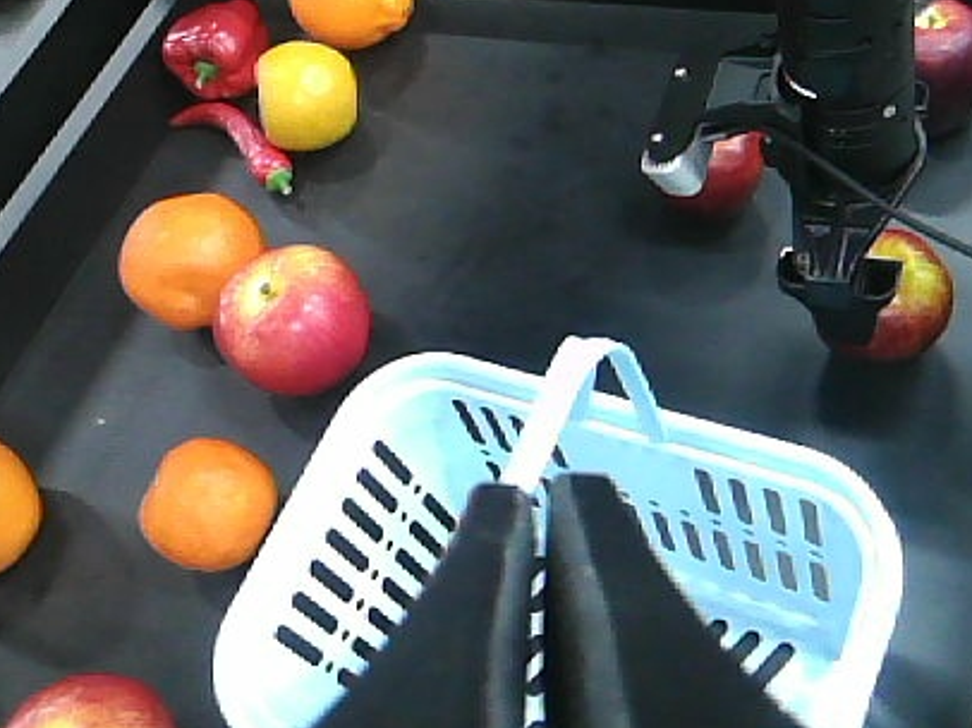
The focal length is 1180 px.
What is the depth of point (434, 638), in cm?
8.5
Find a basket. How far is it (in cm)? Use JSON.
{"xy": [774, 540], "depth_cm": 56.3}
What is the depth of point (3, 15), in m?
1.147
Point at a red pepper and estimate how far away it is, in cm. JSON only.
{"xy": [211, 49], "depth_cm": 93.9}
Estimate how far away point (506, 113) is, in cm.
89.0
